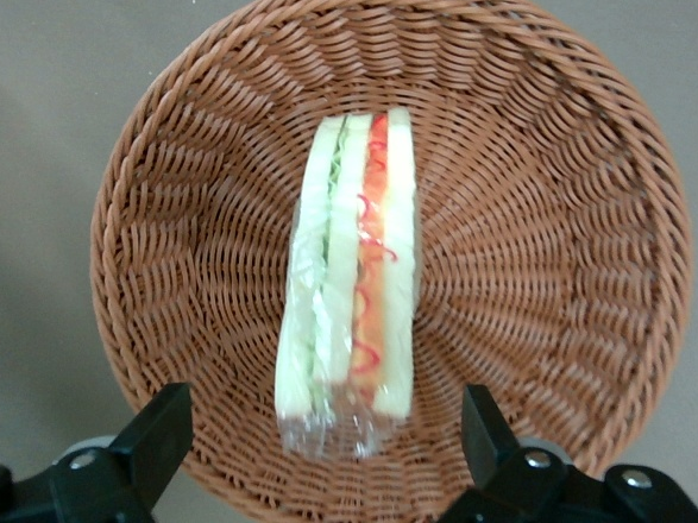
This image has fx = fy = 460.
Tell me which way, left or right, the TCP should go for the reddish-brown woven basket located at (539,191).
right
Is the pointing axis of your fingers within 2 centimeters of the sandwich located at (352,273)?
no
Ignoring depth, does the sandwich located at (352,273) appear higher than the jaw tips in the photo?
yes
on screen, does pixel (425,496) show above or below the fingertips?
below
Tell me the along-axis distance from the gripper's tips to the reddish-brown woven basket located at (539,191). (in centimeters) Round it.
~10 centimeters
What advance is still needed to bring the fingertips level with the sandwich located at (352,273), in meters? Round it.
~0.02 meters
